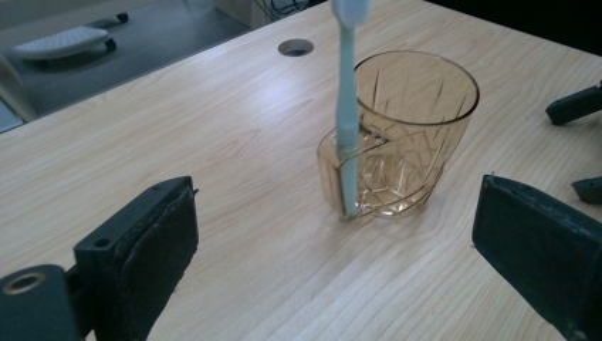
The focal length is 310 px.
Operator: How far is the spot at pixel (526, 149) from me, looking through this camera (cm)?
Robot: That's 28.4 cm.
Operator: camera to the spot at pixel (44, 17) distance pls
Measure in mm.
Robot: I'd estimate 1080 mm.
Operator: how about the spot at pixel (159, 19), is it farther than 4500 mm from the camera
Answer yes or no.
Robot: No.
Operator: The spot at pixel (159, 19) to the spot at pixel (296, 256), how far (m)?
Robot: Best guess: 2.107 m.
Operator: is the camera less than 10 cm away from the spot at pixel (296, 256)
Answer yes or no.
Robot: No.
